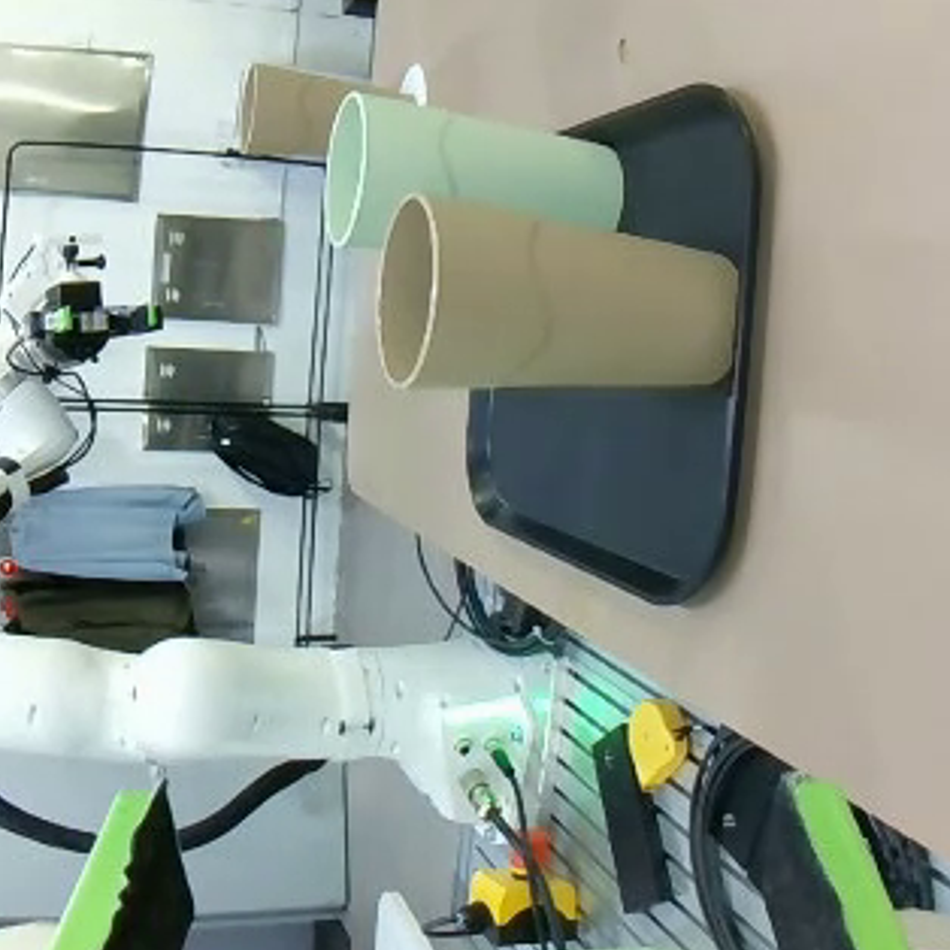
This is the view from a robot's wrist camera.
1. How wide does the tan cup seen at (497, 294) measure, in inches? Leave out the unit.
2.8
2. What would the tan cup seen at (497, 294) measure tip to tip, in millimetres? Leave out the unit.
167
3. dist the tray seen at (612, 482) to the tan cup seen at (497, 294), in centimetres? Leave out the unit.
20.7
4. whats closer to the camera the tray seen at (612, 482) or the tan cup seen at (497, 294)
tan cup
